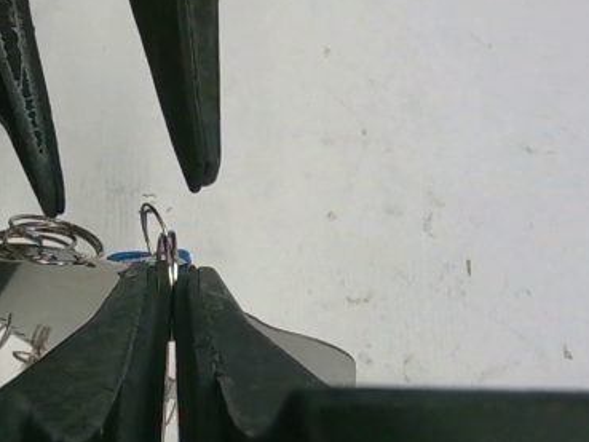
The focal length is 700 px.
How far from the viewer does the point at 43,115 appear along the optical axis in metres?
0.14

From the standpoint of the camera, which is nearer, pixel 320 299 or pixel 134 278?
pixel 134 278

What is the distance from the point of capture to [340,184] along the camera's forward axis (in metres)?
0.51

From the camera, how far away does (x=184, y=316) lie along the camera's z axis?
0.12 meters

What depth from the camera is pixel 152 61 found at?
168 mm

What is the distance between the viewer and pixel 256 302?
1.504 ft

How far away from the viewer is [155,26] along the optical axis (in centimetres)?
15.9

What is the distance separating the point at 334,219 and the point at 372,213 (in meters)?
0.03

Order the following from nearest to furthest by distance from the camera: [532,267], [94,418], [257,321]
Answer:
[94,418]
[257,321]
[532,267]

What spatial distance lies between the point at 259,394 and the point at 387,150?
46.9 cm

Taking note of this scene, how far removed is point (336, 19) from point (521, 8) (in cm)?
18.8

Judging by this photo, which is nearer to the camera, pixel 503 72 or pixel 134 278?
pixel 134 278

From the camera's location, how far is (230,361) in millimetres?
92

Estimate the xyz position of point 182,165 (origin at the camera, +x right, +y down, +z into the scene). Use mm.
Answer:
(-26, -13, 161)

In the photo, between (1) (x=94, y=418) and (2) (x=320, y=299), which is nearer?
(1) (x=94, y=418)

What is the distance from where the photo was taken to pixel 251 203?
48.1 cm

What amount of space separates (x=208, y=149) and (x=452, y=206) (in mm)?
413

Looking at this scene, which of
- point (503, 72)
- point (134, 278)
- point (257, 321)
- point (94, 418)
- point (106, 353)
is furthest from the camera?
point (503, 72)

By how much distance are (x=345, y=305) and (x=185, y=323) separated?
1.232 ft

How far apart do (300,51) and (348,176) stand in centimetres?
10.6

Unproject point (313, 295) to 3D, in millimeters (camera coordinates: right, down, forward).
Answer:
(11, 50, 476)

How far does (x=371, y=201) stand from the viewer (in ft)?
1.70

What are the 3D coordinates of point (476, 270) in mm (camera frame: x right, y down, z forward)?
(130, 36, 533)
